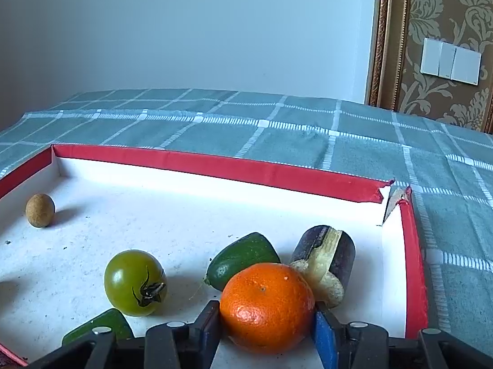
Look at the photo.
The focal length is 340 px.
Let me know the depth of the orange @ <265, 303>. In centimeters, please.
13.1cm
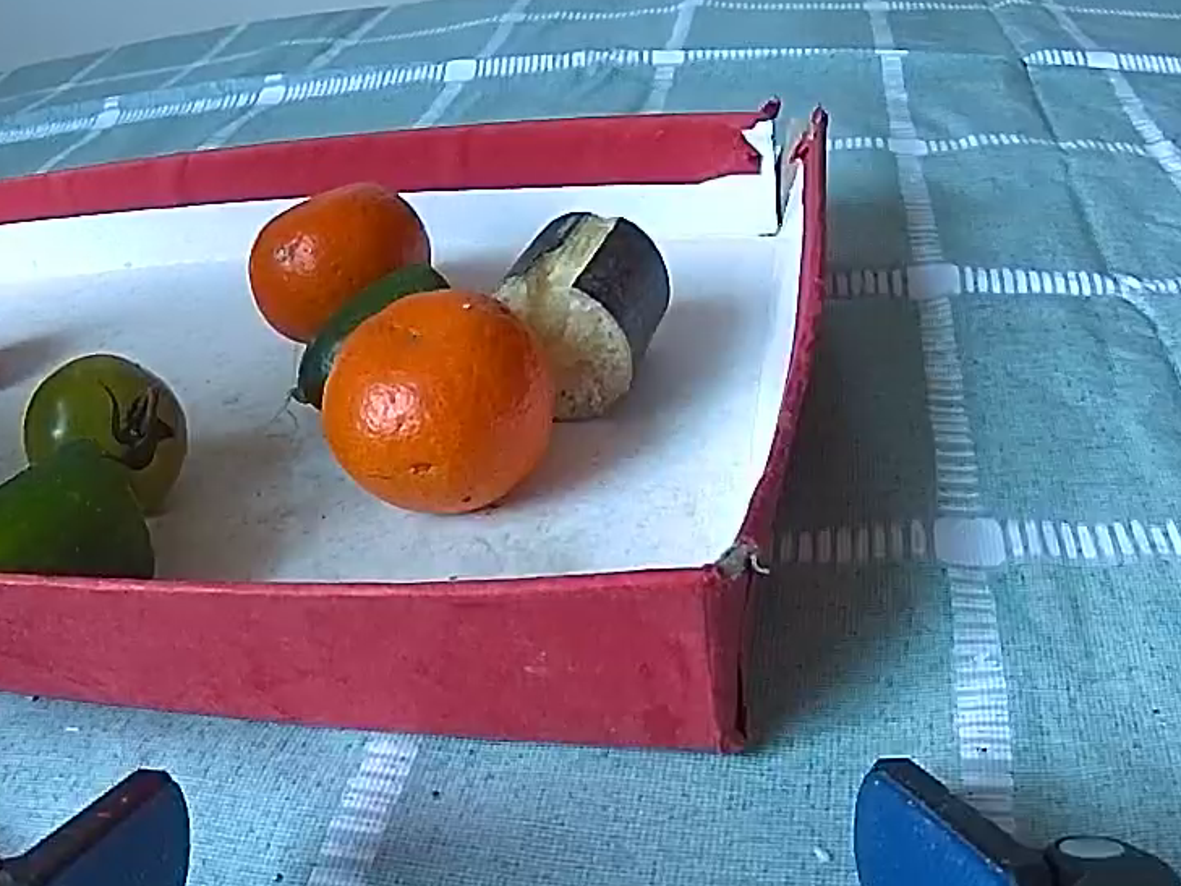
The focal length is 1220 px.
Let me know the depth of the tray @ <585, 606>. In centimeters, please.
16.0cm
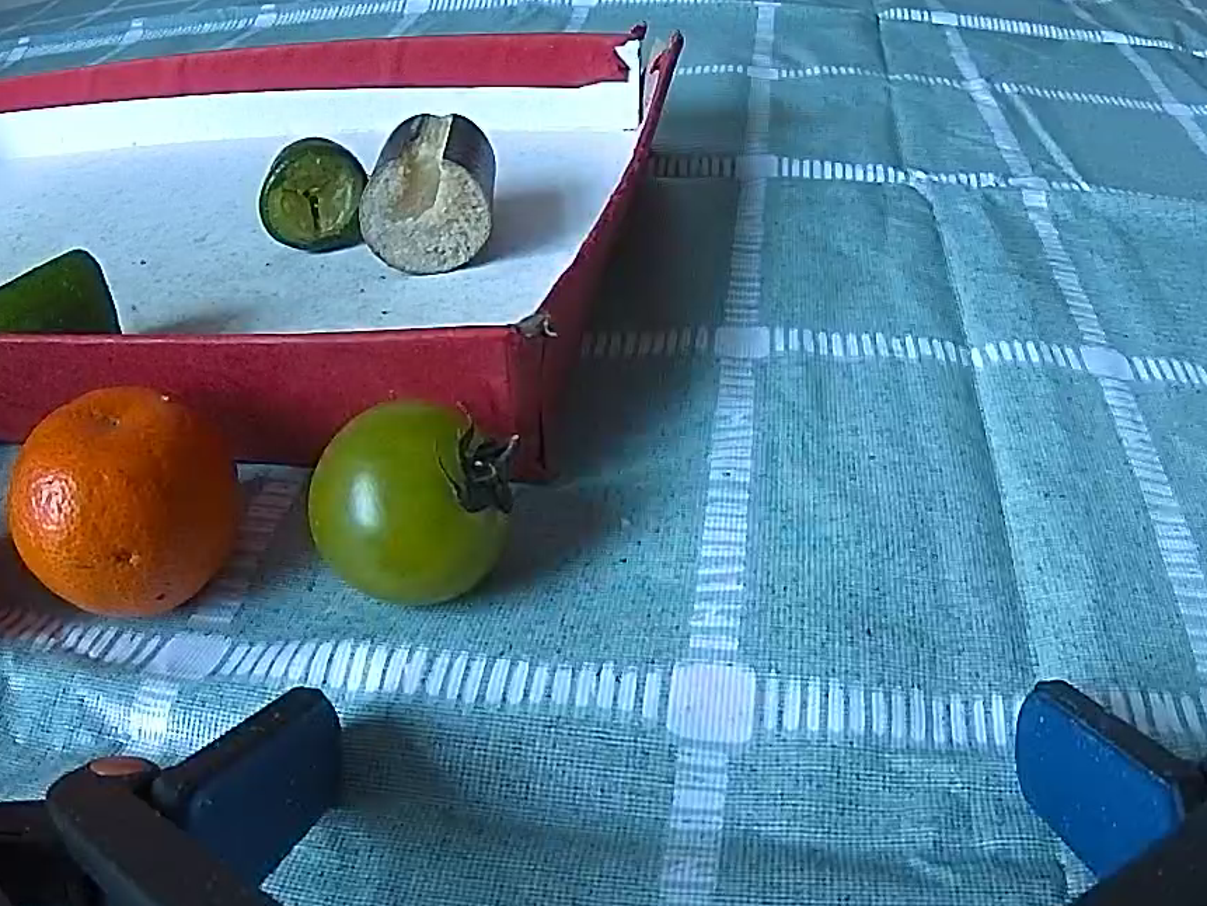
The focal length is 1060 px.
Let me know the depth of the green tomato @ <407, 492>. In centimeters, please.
16.2cm
